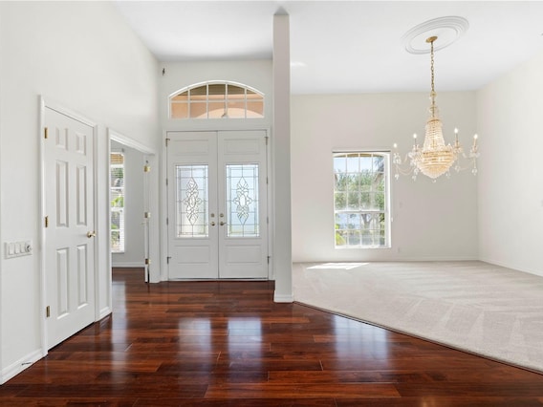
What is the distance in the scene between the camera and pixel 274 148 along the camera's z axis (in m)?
4.27

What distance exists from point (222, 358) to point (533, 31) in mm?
5939

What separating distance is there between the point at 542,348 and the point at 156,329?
11.2 feet

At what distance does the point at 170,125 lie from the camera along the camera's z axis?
223 inches

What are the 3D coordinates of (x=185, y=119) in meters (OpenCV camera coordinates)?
(-1.43, -1.40, 5.68)

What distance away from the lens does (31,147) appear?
2685 mm

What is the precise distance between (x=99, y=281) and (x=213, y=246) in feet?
7.00

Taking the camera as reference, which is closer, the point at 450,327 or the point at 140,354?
the point at 140,354

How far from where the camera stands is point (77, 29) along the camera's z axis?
3.39 m

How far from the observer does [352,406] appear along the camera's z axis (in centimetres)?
204

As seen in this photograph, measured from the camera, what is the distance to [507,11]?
4.36 metres

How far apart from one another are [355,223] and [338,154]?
154 cm

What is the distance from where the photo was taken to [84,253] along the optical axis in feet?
11.3

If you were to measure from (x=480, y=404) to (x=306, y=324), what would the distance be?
1.66 metres

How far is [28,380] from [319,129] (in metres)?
6.36

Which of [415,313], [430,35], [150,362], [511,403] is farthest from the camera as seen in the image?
[430,35]

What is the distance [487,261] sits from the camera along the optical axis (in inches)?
276

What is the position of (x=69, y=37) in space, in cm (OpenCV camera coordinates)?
(-193, -158, 324)

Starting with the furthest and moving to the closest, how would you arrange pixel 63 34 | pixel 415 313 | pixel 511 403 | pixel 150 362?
pixel 415 313 > pixel 63 34 > pixel 150 362 > pixel 511 403

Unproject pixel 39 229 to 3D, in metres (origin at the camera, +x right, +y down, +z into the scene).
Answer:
(-1.88, 0.21, 2.75)

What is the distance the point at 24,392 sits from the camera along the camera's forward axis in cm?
224

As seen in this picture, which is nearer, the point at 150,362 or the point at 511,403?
the point at 511,403

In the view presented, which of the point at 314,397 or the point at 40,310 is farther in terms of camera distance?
the point at 40,310
